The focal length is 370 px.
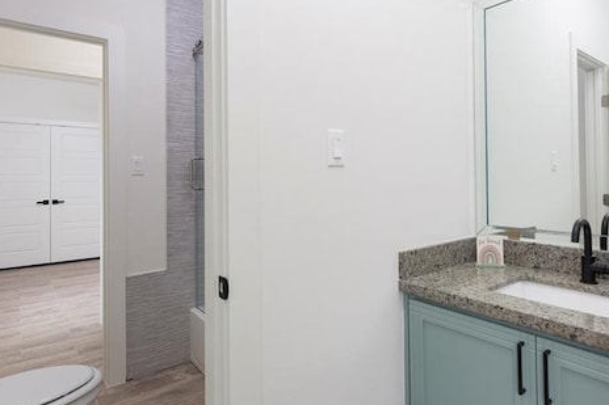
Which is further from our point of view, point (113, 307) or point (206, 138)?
point (113, 307)

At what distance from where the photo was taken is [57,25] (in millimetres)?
2019

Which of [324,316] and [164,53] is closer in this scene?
[324,316]

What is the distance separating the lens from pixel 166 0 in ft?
7.80

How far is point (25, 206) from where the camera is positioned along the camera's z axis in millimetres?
5248

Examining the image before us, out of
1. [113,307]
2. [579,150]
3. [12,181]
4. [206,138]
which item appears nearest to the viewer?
[206,138]

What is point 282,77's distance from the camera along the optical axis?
104 cm

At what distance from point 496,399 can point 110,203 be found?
2.11 m

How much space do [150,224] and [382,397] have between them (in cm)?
172

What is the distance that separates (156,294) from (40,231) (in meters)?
3.99

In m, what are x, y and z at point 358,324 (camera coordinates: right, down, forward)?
(0.18, 0.39, 1.25)

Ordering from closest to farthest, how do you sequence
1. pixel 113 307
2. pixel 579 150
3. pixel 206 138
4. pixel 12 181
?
pixel 206 138 → pixel 579 150 → pixel 113 307 → pixel 12 181

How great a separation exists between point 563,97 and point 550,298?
30.5 inches

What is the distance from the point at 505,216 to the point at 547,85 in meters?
0.57

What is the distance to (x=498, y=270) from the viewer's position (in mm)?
1490

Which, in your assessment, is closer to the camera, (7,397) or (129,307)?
(7,397)

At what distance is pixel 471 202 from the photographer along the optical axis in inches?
63.8

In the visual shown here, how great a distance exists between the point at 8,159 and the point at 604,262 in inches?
247

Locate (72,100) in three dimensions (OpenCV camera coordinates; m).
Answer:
(-3.40, -1.52, 5.55)

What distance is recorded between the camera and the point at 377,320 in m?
1.30

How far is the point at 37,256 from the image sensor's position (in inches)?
210

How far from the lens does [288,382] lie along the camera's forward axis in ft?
3.59

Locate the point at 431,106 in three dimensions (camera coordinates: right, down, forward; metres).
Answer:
(0.50, -0.38, 1.43)
